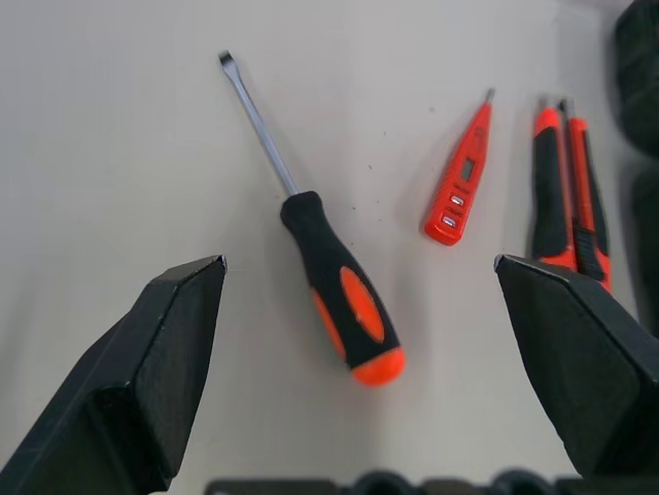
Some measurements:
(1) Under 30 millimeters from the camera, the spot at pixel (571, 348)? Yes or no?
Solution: No
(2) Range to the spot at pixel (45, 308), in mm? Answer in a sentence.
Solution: The spot at pixel (45, 308) is at a depth of 144 millimeters.
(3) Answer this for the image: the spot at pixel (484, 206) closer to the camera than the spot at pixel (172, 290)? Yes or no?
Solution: No
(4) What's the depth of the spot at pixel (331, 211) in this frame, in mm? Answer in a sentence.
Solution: In this image, the depth of the spot at pixel (331, 211) is roughly 181 millimeters.
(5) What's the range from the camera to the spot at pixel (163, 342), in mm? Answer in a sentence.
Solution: From where the picture was taken, the spot at pixel (163, 342) is about 65 millimeters away.
